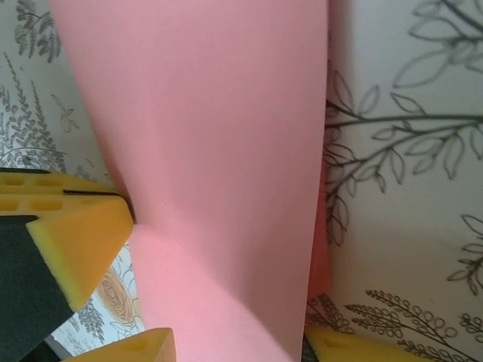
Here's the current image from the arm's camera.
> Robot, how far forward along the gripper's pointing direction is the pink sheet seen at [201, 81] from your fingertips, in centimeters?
The pink sheet seen at [201, 81] is 2.5 centimeters ahead.
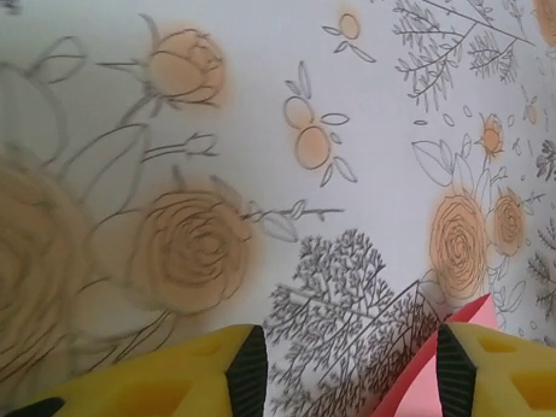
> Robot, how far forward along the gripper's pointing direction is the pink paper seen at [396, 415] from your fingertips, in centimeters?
The pink paper seen at [396, 415] is 1.3 centimeters ahead.
